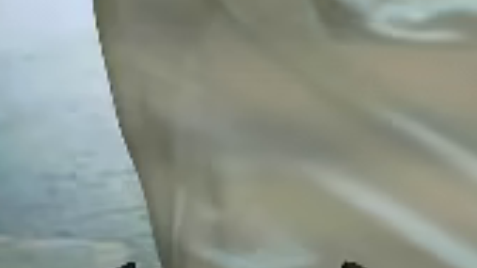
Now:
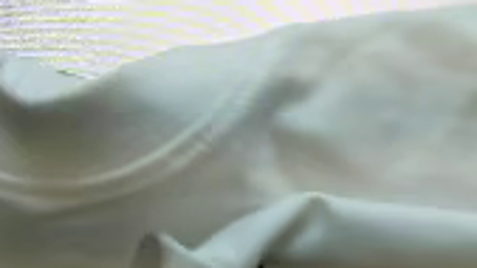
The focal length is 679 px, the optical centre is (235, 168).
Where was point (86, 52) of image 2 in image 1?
out of view
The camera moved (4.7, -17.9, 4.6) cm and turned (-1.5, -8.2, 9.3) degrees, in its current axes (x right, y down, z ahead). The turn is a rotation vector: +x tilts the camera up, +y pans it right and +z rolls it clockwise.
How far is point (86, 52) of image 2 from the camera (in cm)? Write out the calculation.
Same point in image 1: out of view, so can't triangulate
Depth ~ 21.6 cm
